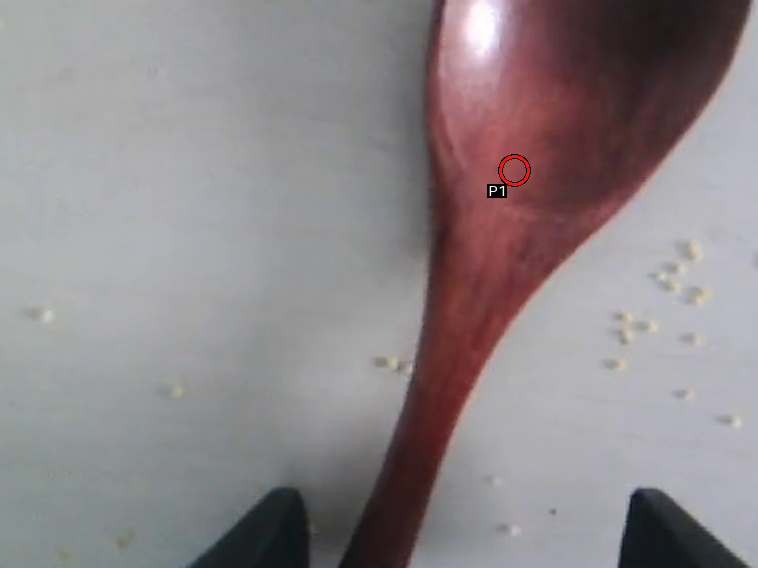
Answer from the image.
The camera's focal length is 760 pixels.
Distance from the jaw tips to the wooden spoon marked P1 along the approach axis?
0.2 inches

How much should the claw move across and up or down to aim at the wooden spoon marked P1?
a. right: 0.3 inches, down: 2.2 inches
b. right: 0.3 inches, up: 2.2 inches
b

